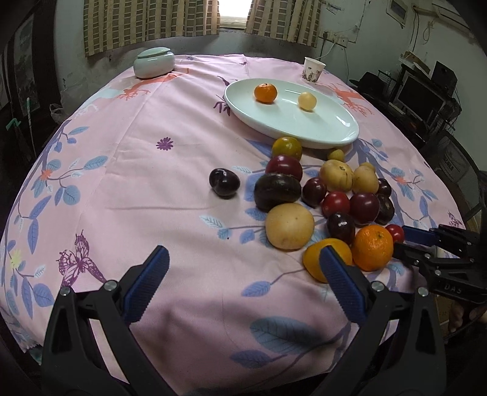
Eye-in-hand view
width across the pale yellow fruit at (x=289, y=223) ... 4.3 centimeters.
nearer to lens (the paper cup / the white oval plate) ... The white oval plate.
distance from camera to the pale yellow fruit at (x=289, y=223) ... 15.1 centimeters.
